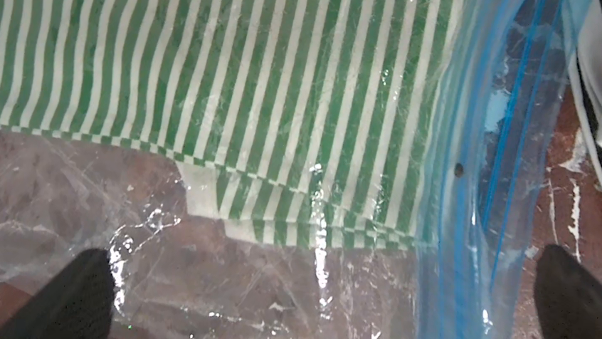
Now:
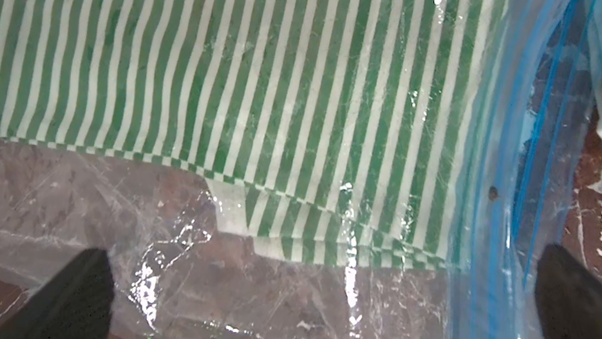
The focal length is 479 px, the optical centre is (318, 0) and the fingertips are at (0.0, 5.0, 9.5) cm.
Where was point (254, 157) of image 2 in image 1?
[225, 139]
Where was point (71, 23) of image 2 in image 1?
[35, 4]
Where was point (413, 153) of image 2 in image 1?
[386, 133]
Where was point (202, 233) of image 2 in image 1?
[172, 217]
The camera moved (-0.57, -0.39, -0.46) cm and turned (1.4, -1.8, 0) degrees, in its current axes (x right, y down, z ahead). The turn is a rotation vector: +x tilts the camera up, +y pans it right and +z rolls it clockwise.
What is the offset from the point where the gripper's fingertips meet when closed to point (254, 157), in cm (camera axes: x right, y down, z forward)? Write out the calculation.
In image 1: (225, 139)
Lens distortion: small
Corrected for the turn = (225, 139) rotated by (-1.4, 1.8, 0) degrees = (240, 151)
Disparity in x = 240 − 254 = -14 px
Pixels from centre = 240 − 318 = -78 px
Depth = (focal length × move right − pixels from centre × move ahead) / disparity = (479 × (-0.57) − (-78) × (-0.46)) / (-14) = (-273.03 − 35.88) / (-14) = -308.91 / (-14) = 22.1 cm
Right of the camera ≈ -3.0 cm
Down from the camera ≈ 6.8 cm
Offset = (right, down, depth) − fingertips = (-3.0, 6.8, 22.1) − (0.0, 5.0, 9.5) = (-3.0, 1.8, 12.6) cm
Between the fingers? no
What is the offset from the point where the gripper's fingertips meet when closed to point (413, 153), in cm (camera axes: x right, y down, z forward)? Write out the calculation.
In image 1: (386, 133)
Lens distortion: small
Corrected for the turn = (386, 133) rotated by (-1.4, 1.8, 0) degrees = (402, 146)
Disparity in x = 402 − 413 = -11 px
Pixels from centre = 402 − 318 = 84 px
Depth = (focal length × move right − pixels from centre × move ahead) / disparity = (479 × (-0.57) − 84 × (-0.46)) / (-11) = (-273.03 − (-38.64)) / (-11) = -234.39 / (-11) = 21.3 cm
Right of the camera ≈ 4.3 cm
Down from the camera ≈ 6.4 cm
Offset = (right, down, depth) − fingertips = (4.3, 6.4, 21.3) − (0.0, 5.0, 9.5) = (4.3, 1.4, 11.8) cm
Between the fingers? no
